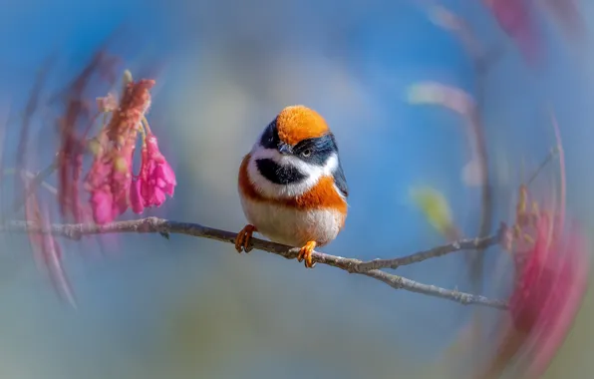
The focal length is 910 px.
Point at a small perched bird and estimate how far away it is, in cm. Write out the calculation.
Location: (293, 184)
Opposite edges: (297, 259), (299, 106)
Span in the image = √((299 − 297)² + (259 − 106)²) = 153 px
Real span ≈ 6.1 cm
Depth = focal length × real span / span in the image = 910 × 6.1 / 153 = 36.3 cm
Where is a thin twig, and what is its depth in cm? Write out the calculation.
Location: (431, 252)
Opposite edges: (353, 270), (502, 234)
Span in the image = √((502 − 353)² + (270 − 234)²) = 153 px
Real span ≈ 5.5 cm
Depth = focal length × real span / span in the image = 910 × 5.5 / 153 = 32.7 cm
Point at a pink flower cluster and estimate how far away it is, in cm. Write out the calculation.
Location: (120, 159)
Opposite edges: (123, 212), (133, 82)
Span in the image = √((133 − 123)² + (212 − 82)²) = 130 px
Real span ≈ 5.0 cm
Depth = focal length × real span / span in the image = 910 × 5.0 / 130 = 35.0 cm
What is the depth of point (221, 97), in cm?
37.5
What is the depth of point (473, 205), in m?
0.351
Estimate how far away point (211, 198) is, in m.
0.383
